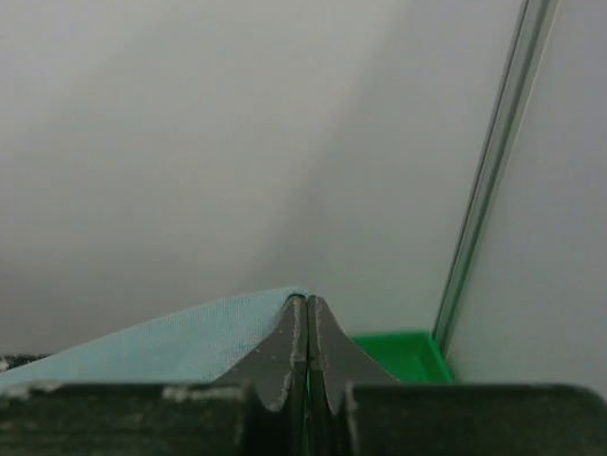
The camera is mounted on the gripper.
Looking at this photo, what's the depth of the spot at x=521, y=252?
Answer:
59.3 centimeters
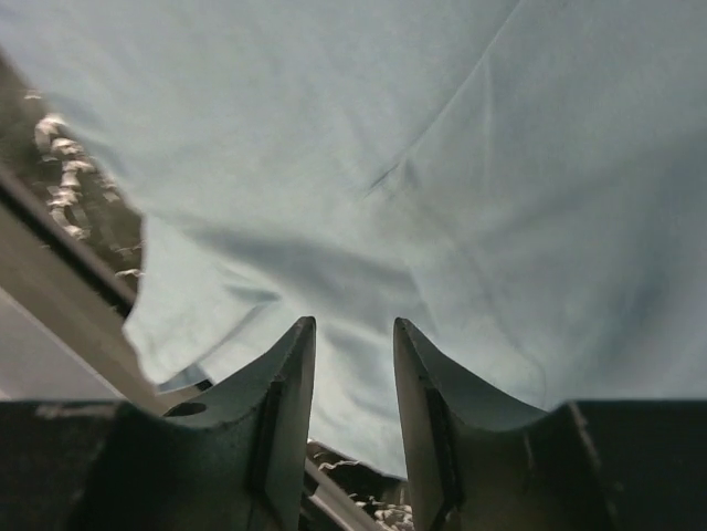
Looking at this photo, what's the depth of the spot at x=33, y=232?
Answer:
30.3 centimeters
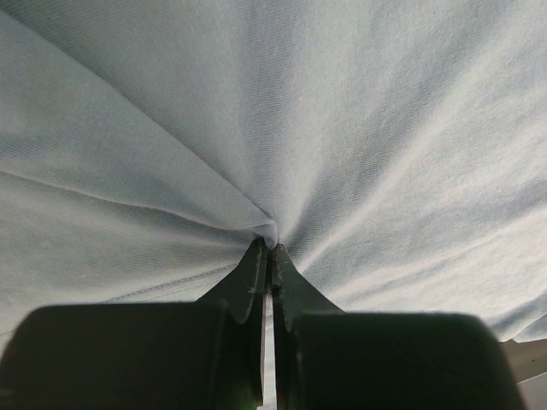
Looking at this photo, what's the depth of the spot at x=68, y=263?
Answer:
12.8 centimeters
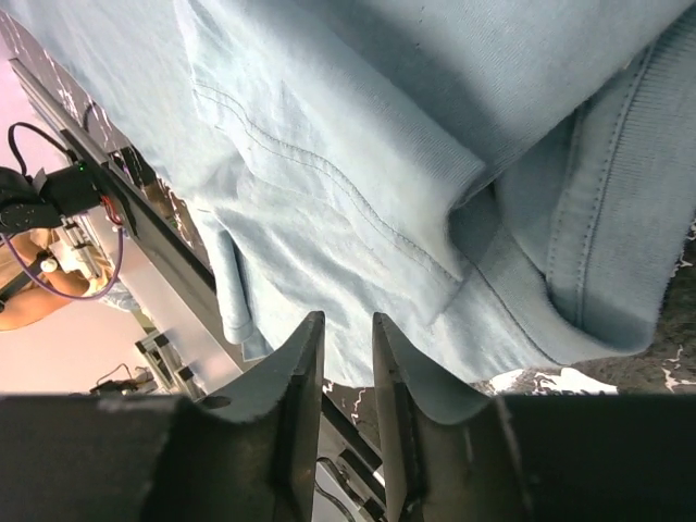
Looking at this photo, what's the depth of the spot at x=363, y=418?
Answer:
32.2 centimeters
